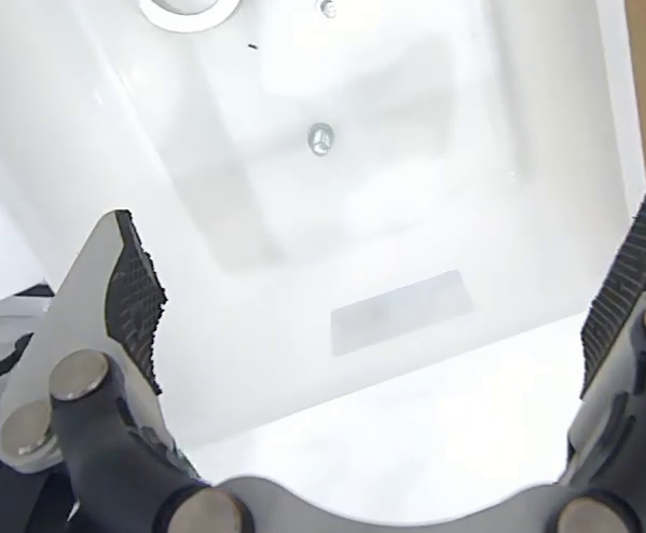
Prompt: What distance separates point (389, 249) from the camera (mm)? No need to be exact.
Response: 285

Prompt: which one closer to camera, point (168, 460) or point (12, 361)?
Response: point (168, 460)

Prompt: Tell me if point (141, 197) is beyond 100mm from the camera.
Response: Yes.

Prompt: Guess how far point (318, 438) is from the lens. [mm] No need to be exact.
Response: 352

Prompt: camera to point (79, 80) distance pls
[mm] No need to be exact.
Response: 237

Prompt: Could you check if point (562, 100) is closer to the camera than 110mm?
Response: No.

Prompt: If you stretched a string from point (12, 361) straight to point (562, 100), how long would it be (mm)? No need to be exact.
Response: 1148

